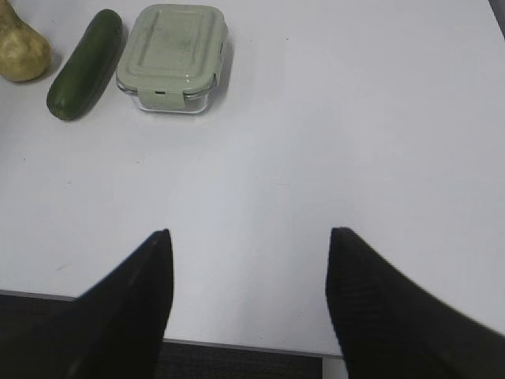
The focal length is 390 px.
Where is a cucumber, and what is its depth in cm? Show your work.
Position in the image: (85, 64)
Edge pixels: (71, 55), (109, 79)
Size in pixels = sqrt((109 - 71)**2 + (79 - 55)**2) = 45 px
Physical size ~ 4.9 cm
Depth = focal length * physical size / size in pixels = 390 * 4.9 / 45 = 42.5 cm
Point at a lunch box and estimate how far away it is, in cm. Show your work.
Position in the image: (174, 58)
Edge pixels: (122, 55), (225, 61)
Size in pixels = sqrt((225 - 122)**2 + (61 - 55)**2) = 103 px
Physical size ~ 10.6 cm
Depth = focal length * physical size / size in pixels = 390 * 10.6 / 103 = 40.1 cm
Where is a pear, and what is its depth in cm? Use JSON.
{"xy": [20, 47], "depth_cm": 42.9}
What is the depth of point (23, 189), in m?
0.377
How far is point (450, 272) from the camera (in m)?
0.332
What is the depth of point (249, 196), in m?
0.373
